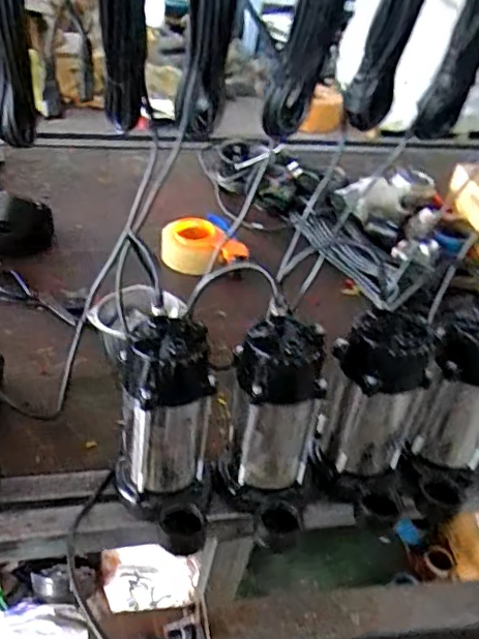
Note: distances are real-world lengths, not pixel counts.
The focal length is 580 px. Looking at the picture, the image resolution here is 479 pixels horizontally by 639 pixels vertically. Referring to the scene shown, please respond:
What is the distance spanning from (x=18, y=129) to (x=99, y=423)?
1.308ft

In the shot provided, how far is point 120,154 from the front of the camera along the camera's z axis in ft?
4.843

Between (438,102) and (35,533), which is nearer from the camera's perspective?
(35,533)

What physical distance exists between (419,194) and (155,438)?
36.27 inches

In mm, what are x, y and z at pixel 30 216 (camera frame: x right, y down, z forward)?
(-382, -187, 1047)

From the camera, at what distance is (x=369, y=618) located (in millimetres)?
642

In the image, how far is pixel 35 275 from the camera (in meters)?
1.089

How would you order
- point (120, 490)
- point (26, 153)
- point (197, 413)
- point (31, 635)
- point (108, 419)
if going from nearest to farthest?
point (197, 413)
point (120, 490)
point (108, 419)
point (31, 635)
point (26, 153)

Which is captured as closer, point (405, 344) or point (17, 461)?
point (405, 344)

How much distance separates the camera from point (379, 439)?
28.64 inches

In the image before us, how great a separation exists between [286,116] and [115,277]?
0.351 metres

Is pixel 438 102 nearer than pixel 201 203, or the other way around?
pixel 438 102

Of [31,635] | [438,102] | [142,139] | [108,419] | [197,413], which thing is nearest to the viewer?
[197,413]

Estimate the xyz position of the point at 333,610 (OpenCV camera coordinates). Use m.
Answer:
(0.101, 0.317, 0.633)

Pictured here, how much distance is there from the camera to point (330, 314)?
1155 millimetres

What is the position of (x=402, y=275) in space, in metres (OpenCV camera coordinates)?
(0.319, -0.085, 1.187)

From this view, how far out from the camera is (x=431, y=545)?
5.040ft

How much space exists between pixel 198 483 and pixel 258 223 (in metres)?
0.757

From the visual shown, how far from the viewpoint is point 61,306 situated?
97.8cm

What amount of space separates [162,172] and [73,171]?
1.882 ft

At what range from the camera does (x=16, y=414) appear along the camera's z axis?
0.738 metres

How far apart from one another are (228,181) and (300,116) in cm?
51.7

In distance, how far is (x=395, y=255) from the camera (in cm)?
121.1
